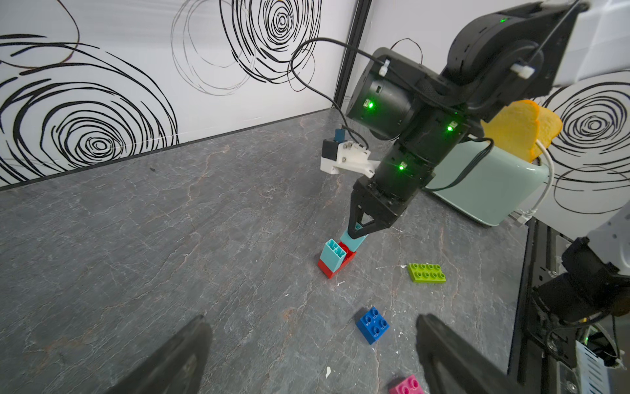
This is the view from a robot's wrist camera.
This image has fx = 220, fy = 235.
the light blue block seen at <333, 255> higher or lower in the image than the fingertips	Higher.
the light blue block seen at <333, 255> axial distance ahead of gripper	19.8 cm.
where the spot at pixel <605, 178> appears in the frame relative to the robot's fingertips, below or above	Above.
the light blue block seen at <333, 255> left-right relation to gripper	Right.
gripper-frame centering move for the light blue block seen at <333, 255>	3.1 cm right and 13.3 cm down.
